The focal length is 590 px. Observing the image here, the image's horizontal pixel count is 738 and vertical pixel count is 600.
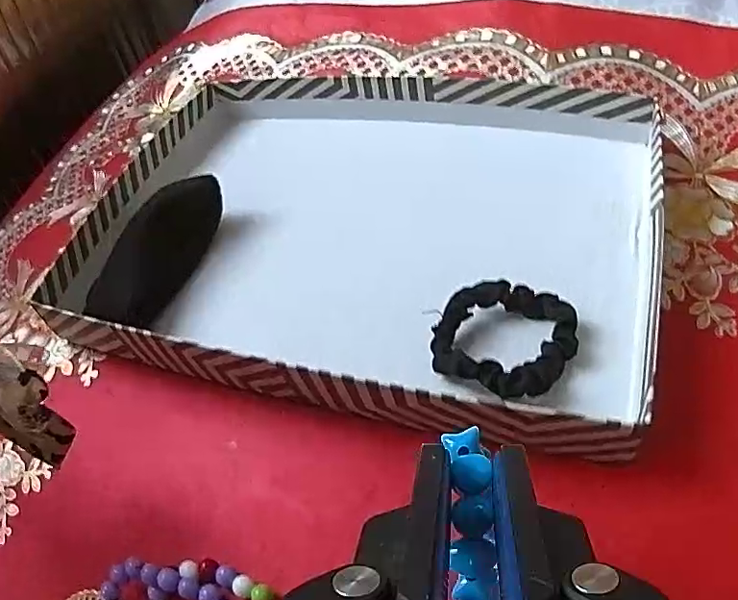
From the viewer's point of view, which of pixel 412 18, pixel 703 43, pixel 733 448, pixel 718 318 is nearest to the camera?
pixel 733 448

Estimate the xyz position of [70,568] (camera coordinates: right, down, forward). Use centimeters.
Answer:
(-14.7, 12.4, 23.7)

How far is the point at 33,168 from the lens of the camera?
599mm

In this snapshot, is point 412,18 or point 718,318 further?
point 412,18

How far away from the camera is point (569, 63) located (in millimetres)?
367

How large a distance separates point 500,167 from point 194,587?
11.08 inches

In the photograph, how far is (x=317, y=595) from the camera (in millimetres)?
76

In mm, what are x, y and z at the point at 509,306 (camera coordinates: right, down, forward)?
(65, 3, 270)

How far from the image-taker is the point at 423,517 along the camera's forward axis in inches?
3.69

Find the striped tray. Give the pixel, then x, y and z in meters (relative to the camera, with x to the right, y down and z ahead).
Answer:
(357, 392), at (-0.005, 0.037, 0.234)

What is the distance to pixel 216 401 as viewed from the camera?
282mm

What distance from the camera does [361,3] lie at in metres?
0.46

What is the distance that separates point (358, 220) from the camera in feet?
1.12

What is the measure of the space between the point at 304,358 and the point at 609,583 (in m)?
0.22

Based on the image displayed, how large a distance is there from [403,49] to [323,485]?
31.9cm

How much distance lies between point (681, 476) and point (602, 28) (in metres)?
0.32

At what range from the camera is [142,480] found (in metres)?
0.26

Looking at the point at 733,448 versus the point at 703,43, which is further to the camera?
the point at 703,43
